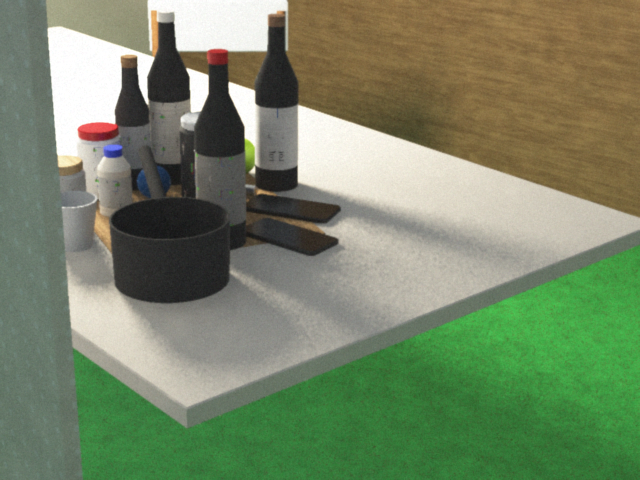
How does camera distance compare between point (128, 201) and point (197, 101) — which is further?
point (197, 101)

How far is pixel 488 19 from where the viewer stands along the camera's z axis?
13.670 ft

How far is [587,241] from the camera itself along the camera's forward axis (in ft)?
5.990

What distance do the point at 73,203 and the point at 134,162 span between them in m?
0.227

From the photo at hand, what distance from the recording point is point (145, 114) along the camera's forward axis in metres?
1.980

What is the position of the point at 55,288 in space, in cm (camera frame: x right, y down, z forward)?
(-26.4, 4.8, 115.8)

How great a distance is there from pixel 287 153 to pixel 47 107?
0.929 m

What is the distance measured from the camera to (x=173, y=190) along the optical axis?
2.020 metres

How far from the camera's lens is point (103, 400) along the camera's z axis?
116.39 inches

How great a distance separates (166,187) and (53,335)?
2.653 ft

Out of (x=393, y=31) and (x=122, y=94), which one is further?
(x=393, y=31)

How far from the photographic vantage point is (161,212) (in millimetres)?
1715

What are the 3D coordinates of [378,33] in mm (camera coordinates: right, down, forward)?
(229, -808, 4528)

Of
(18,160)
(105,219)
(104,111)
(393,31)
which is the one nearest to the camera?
(18,160)

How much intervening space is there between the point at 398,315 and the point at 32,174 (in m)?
0.614

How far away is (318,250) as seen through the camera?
1.758m

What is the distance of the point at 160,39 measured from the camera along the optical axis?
6.469 feet
